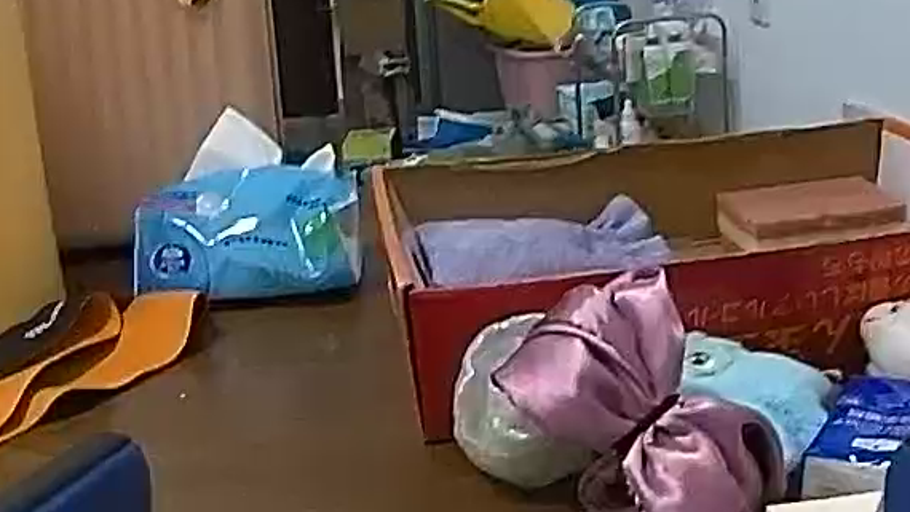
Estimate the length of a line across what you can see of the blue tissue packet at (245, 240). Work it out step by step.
Actual size ≈ 8.0 cm
Opposite edges: (243, 169), (247, 303)
Size in the image = sqrt((247 - 243)^2 + (303 - 169)^2) = 134 px
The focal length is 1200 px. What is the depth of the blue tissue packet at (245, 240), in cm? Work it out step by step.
Depth = focal length * actual size / size in the image = 1200 * 8.0 / 134 = 71.6 cm
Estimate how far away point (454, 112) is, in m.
3.507
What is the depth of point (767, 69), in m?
2.303
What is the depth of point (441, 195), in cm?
70.5
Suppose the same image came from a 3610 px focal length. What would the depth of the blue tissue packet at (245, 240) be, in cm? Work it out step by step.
Depth = focal length * actual size / size in the image = 3610 * 8.0 / 134 = 215.5 cm
